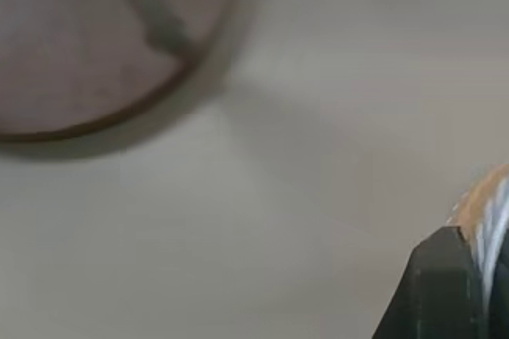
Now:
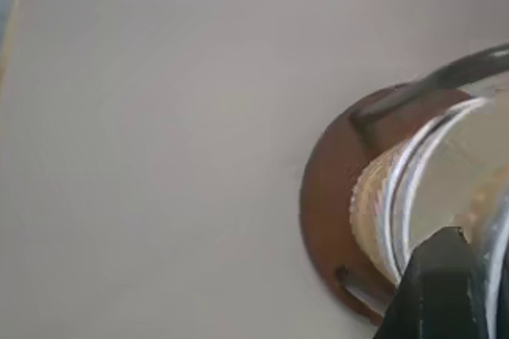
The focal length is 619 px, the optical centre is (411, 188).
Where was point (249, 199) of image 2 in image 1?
out of view
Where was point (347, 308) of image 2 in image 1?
[5, 152]
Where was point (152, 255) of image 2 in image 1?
out of view
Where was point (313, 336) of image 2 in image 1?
out of view
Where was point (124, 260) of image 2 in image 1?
out of view
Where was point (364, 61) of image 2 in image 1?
out of view
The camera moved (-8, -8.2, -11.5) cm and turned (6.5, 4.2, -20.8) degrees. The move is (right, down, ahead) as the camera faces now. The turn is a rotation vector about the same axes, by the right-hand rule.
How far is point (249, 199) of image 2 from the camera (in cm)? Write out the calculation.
In image 1: out of view, so can't triangulate
Estimated depth: about 25.5 cm
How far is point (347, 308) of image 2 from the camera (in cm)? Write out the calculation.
In image 1: (5, 152)
Lens distortion: too large to triangulate
Estimated depth: about 26.6 cm
